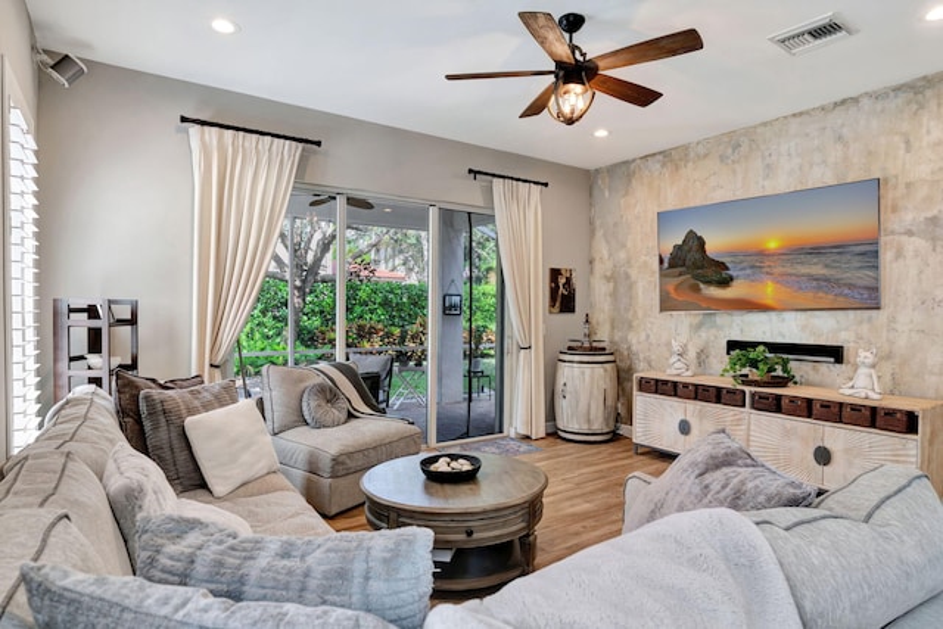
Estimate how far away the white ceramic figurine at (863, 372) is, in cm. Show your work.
Endpoints: (860, 348), (861, 398)
True size ≈ 33.5 cm
Apparent size = sqrt((861 - 860)^2 + (398 - 348)^2) = 50 px
Focal length ≈ 530 px
Depth = focal length * true size / apparent size = 530 * 33.5 / 50 = 355.1 cm
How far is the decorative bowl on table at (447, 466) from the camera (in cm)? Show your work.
Endpoints: (419, 466), (481, 466)
True size ≈ 30.6 cm
Apparent size = 481 - 419 = 62 px
Depth = focal length * true size / apparent size = 530 * 30.6 / 62 = 261.6 cm
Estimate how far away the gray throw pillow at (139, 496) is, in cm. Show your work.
Endpoints: (120, 442), (134, 564)
True size ≈ 31.2 cm
Apparent size = sqrt((134 - 120)^2 + (564 - 442)^2) = 123 px
Depth = focal length * true size / apparent size = 530 * 31.2 / 123 = 134.4 cm
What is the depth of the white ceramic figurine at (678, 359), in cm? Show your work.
Endpoints: (680, 338), (680, 376)
True size ≈ 34.1 cm
Apparent size = 376 - 338 = 38 px
Depth = focal length * true size / apparent size = 530 * 34.1 / 38 = 475.6 cm
